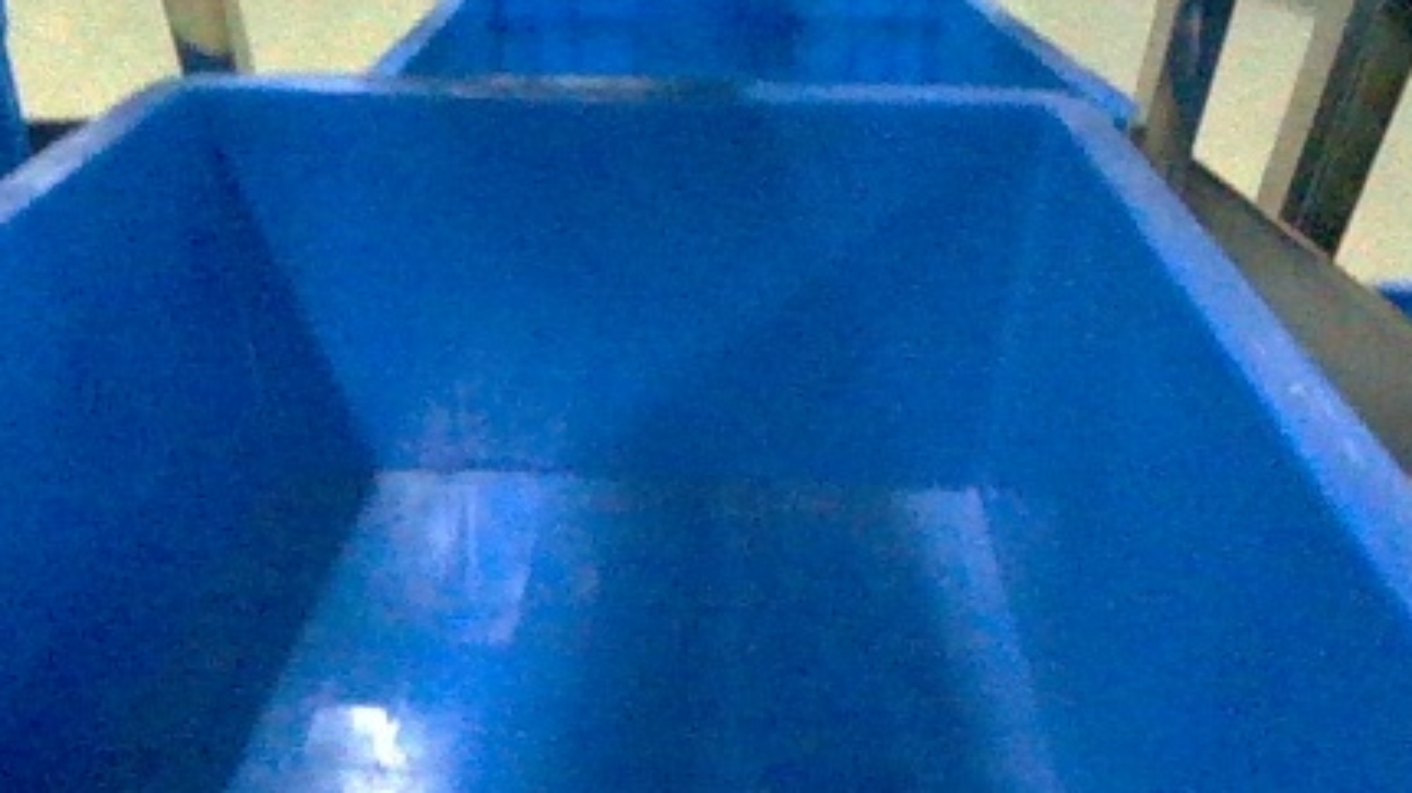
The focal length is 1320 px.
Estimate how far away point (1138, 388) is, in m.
0.369
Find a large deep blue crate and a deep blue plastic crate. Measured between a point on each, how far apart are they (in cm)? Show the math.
Large deep blue crate: pixel (810, 489), depth ≈ 57.4 cm
Deep blue plastic crate: pixel (817, 27), depth ≈ 88.8 cm
Gap in the image plane ≈ 33.5 cm
Depth gap = 88.8 − 57.4 = 31.4 cm
Straight-line distance = √(gap in the image plane² + depth gap²) = √(33.5² + 31.4²) = 45.9 cm
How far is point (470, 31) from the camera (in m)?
0.790
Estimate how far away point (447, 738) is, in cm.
44.6
